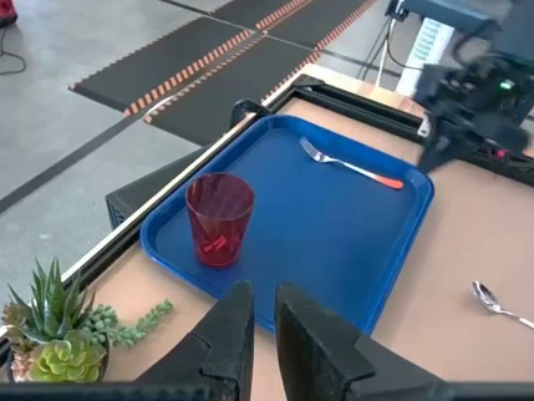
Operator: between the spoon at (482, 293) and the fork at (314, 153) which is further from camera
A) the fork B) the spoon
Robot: A)
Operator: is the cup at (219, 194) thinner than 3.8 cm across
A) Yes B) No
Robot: B)
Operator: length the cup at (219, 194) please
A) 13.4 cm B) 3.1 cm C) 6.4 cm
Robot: A)
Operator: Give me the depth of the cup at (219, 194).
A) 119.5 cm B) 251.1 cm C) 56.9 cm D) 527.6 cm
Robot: C)
